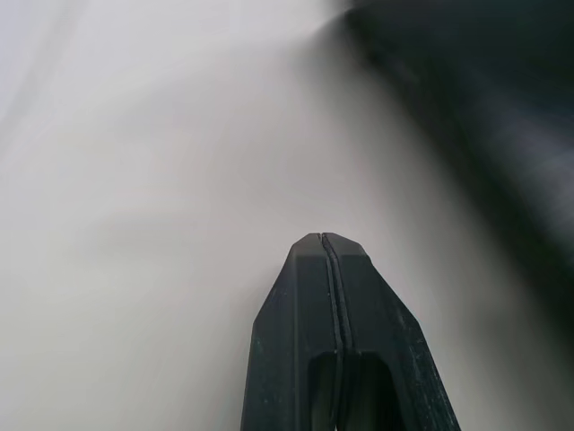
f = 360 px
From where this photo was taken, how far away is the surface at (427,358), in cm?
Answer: 5.9 cm
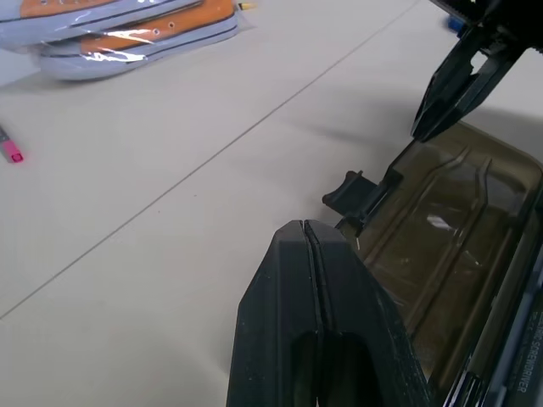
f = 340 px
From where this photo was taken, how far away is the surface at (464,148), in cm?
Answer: 22.3 cm
